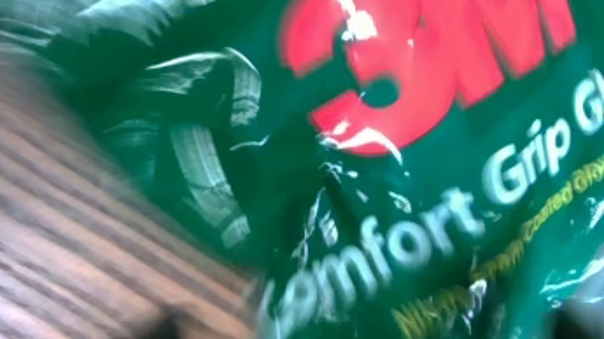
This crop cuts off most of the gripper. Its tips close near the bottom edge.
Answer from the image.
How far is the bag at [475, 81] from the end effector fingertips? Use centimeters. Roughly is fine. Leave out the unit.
7
